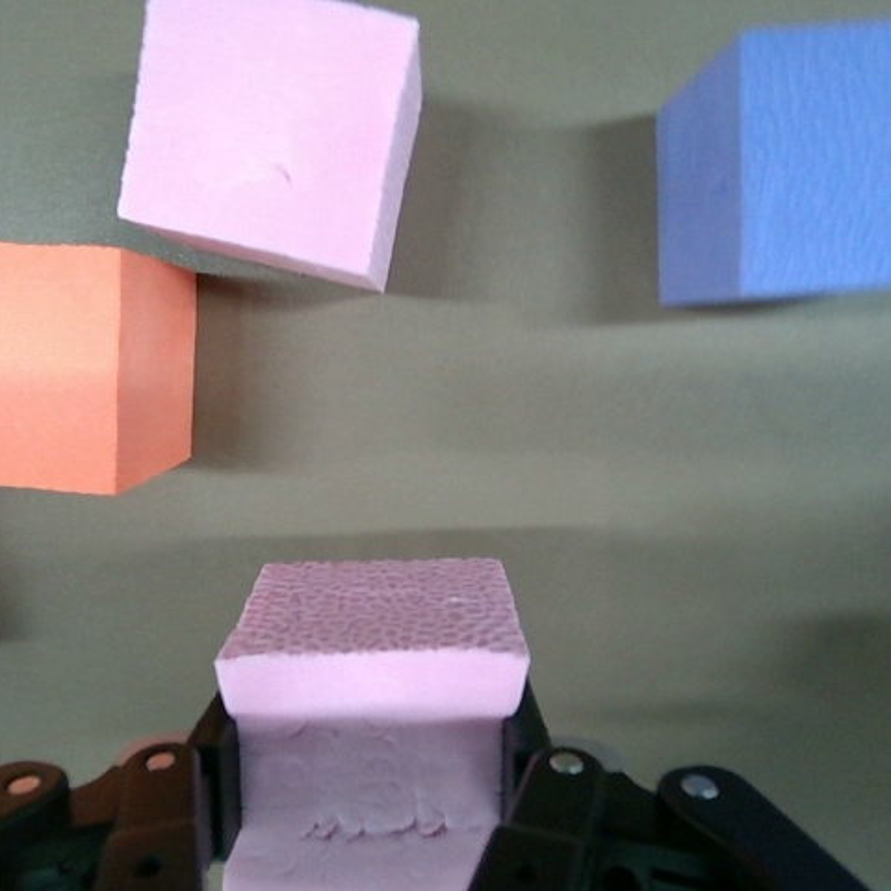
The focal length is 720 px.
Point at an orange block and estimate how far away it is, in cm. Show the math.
Position in the image: (34, 362)
Edges: (26, 487), (40, 246)
Apparent size = √((40 - 26)² + (487 - 246)²) = 241 px
Actual size ≈ 6.0 cm
Depth = focal length · actual size / apparent size = 720 · 6.0 / 241 = 17.9 cm
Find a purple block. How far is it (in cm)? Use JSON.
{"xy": [826, 160], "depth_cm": 17.1}
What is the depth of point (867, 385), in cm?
23.8
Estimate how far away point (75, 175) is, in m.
0.228
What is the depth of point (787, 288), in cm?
17.5
